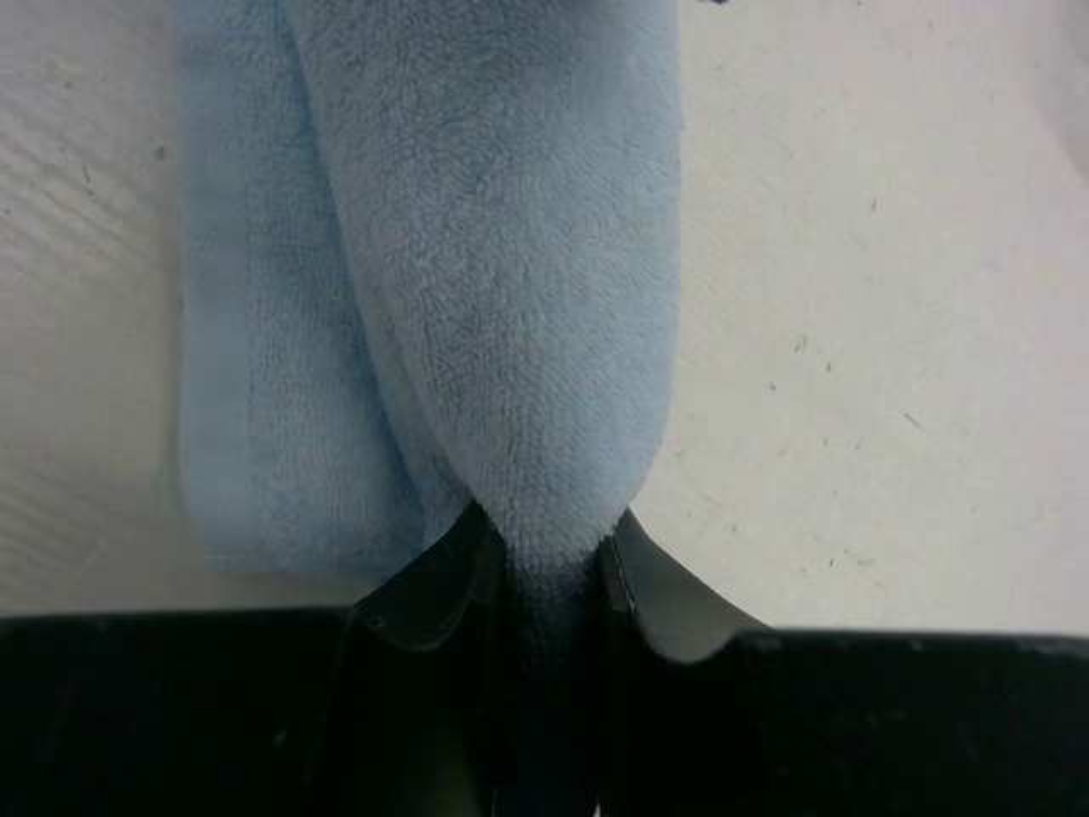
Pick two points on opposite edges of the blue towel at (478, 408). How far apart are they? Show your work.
Real size: about 10.4 cm
Endpoints: (182, 408), (666, 408)
Size in the image = 666 - 182 = 484 px
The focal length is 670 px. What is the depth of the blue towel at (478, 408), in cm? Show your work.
Depth = focal length * real size / size in the image = 670 * 10.4 / 484 = 14.4 cm
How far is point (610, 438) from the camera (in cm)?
12.5
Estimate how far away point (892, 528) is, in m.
0.25
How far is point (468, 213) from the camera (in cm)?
12.9
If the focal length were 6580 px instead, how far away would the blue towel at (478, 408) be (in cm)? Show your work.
Depth = focal length * real size / size in the image = 6580 * 10.4 / 484 = 141.4 cm
